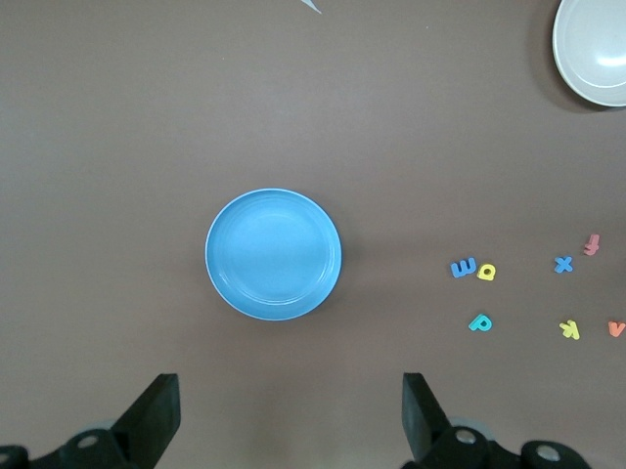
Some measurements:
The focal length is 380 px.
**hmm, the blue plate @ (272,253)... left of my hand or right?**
left

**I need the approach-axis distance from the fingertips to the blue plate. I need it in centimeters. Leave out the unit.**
40.9

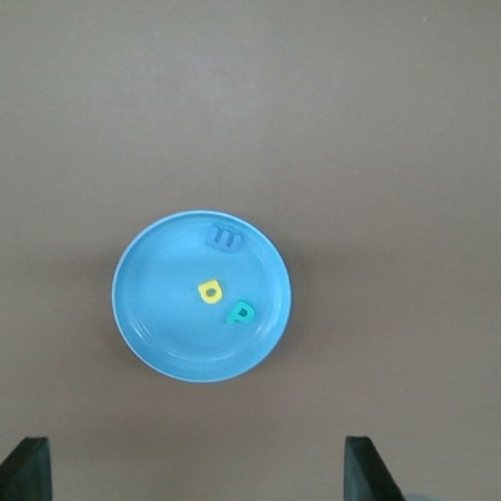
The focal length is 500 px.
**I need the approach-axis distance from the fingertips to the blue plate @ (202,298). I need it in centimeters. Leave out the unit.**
40.9

